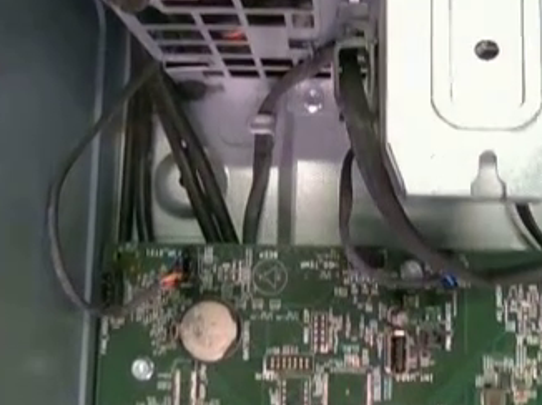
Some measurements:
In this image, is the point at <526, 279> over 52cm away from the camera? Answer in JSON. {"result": false}
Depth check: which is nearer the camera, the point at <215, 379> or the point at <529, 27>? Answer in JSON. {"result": "point at <529, 27>"}
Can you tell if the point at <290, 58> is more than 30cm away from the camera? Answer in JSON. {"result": false}
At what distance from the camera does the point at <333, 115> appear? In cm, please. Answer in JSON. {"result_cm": 25.3}
